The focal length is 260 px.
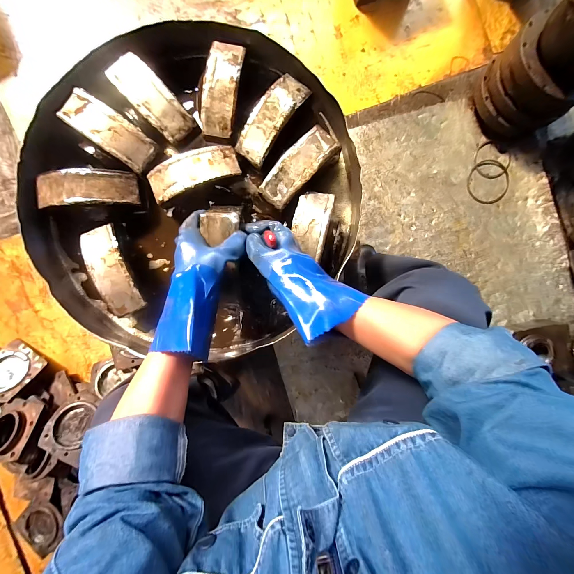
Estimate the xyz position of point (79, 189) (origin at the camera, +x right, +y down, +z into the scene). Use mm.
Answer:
(-348, -164, 431)

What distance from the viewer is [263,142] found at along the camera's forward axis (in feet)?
1.472

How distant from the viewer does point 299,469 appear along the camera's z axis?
0.268m

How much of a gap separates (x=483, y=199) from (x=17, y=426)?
5.008ft

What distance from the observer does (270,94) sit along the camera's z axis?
439 millimetres

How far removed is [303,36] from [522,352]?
3.590 feet

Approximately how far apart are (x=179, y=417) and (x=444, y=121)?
1052 mm

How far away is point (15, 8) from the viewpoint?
0.831m

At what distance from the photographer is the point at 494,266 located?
82.1 cm

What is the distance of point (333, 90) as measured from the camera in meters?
0.847

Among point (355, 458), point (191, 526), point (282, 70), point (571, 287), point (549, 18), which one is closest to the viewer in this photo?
point (355, 458)

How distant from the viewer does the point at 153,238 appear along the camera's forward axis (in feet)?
1.608

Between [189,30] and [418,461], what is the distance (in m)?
0.694

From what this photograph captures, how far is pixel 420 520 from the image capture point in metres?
0.175

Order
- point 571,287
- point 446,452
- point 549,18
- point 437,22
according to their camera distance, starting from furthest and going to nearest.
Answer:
point 437,22
point 571,287
point 549,18
point 446,452

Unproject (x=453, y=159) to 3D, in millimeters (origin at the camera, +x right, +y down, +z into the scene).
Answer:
(530, -408, 819)

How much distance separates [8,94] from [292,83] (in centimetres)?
103.6

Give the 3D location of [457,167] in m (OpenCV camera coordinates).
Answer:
(0.544, -0.381, 0.820)

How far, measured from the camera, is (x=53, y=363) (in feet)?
2.720

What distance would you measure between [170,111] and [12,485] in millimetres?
1270

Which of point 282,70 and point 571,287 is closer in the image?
point 282,70

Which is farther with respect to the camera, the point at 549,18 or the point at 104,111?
the point at 549,18

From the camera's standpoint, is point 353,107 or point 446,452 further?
point 353,107
